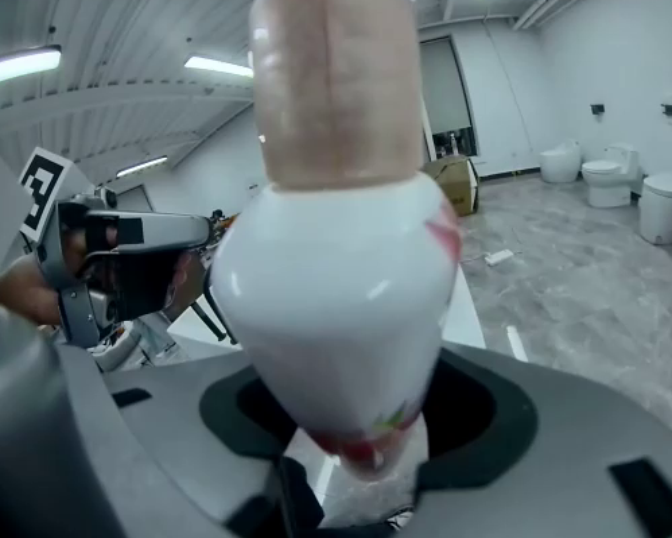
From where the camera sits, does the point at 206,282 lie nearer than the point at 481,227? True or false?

true

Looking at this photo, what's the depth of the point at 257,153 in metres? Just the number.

3.98

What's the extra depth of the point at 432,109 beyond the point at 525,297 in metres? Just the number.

1.63

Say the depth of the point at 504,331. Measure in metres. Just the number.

0.87

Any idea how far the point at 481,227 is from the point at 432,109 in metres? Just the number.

2.44

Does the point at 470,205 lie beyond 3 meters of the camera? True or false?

false

